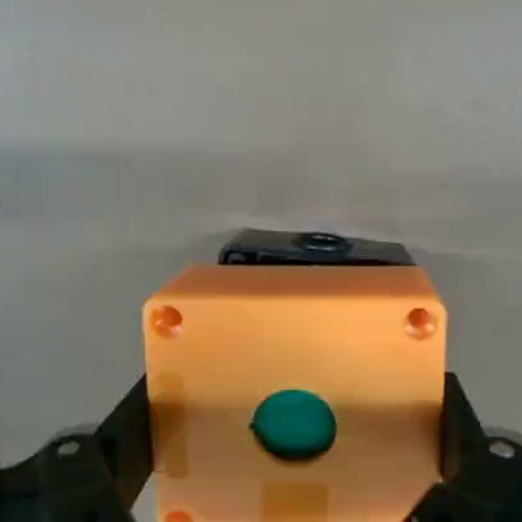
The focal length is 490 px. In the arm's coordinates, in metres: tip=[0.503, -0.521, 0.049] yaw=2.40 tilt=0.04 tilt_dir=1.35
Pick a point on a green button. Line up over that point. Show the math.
Green button: at (292, 424)
Where the gripper would land: (303, 383)
Gap right in the image: about -0.001 m
Gap up in the image: about 0.006 m (as if seen from straight overhead; perspective puts the point's pixel below the landing spot)
Image right, in the arm's axes = (cos(yaw), sin(yaw)) = (cos(2.40), sin(2.40)) = (-0.737, 0.675)
Image up, in the arm's axes = (-sin(yaw), cos(yaw)) = (-0.675, -0.737)
Move = gap right * image right + gap up * image up = -0.001 * (-0.737, 0.675) + 0.006 * (-0.675, -0.737) = (-0.003, -0.005) m
Goal = tip + move = (0.503, -0.521) + (-0.003, -0.005) = (0.500, -0.526) m
Length of the move = sqrt((-0.003)^2 + (-0.005)^2) = 0.006 m
Lined up before moving (within 0.02 m)? 0.006 < 0.02, so yes
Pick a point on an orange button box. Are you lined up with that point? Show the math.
Orange button box: at (292, 338)
Where the gripper would land: (303, 383)
Gap right in the image: about -0.001 m
Gap up in the image: about 0.028 m
Image right, in the arm's axes = (cos(yaw), sin(yaw)) = (cos(2.40), sin(2.40)) = (-0.737, 0.675)
Image up, in the arm's axes = (-sin(yaw), cos(yaw)) = (-0.675, -0.737)
Move = gap right * image right + gap up * image up = -0.001 * (-0.737, 0.675) + 0.028 * (-0.675, -0.737) = (-0.018, -0.021) m
Goal = tip + move = (0.503, -0.521) + (-0.018, -0.021) = (0.485, -0.542) m
Length of the move = sqrt((-0.018)^2 + (-0.021)^2) = 0.028 m
Lined up (within 0.02 m)? 0.028 >= 0.02, so no
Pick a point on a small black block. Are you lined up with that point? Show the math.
Small black block: at (316, 248)
Where the gripper would land: (303, 383)
Gap right in the image: about 0.004 m
Gap up in the image: about 0.037 m
Image right, in the arm's axes = (cos(yaw), sin(yaw)) = (cos(2.40), sin(2.40)) = (-0.737, 0.675)
Image up, in the arm's axes = (-sin(yaw), cos(yaw)) = (-0.675, -0.737)
Move = gap right * image right + gap up * image up = 0.004 * (-0.737, 0.675) + 0.037 * (-0.675, -0.737) = (-0.028, -0.025) m
Goal = tip + move = (0.503, -0.521) + (-0.028, -0.025) = (0.475, -0.546) m
Length of the move = sqrt((-0.028)^2 + (-0.025)^2) = 0.038 m
Lined up (within 0.02 m)? 0.038 >= 0.02, so no
